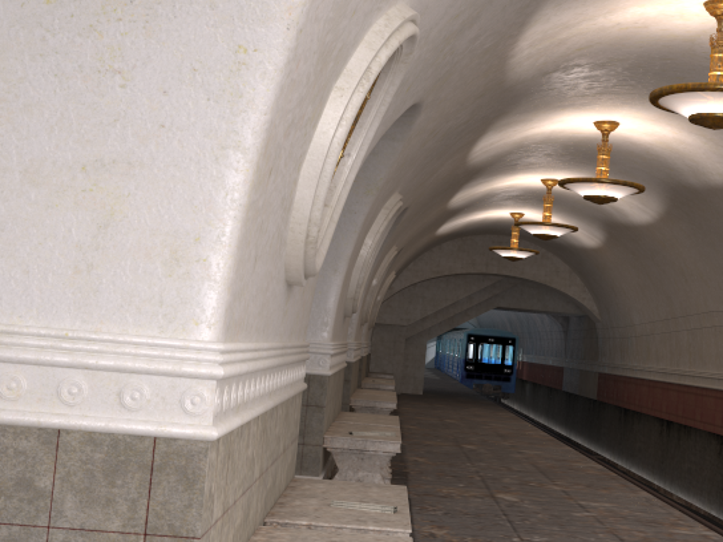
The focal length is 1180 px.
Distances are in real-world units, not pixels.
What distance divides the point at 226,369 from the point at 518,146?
466 inches

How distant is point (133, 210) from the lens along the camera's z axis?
3221mm

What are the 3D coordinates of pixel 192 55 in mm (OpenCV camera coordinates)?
(-442, -568, 3153)

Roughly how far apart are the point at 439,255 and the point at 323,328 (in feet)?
61.5

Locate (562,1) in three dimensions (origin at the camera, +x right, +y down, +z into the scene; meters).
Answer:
(1.35, -1.81, 7.81)

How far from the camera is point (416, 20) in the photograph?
4836 mm

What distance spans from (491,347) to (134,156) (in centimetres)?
4257

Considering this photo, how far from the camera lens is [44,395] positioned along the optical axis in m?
3.20

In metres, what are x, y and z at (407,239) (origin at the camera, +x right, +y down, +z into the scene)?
(0.74, -0.50, 18.88)

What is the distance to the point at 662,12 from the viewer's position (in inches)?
349

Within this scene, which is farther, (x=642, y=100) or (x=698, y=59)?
(x=642, y=100)

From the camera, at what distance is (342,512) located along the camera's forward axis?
5240 millimetres

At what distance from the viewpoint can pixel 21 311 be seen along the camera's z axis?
322 centimetres

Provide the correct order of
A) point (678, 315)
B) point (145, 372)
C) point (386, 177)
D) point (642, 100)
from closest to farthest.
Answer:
point (145, 372), point (386, 177), point (642, 100), point (678, 315)

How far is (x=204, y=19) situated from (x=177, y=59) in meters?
0.13

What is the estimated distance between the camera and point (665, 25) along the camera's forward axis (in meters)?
9.28

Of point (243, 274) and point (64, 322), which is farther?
point (243, 274)

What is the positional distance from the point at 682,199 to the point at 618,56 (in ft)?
20.2

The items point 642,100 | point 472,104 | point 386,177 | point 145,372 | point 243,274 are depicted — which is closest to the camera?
point 145,372

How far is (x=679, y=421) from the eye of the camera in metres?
20.1

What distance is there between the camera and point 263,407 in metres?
4.31

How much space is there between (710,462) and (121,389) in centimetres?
1654

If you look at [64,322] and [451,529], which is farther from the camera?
[451,529]
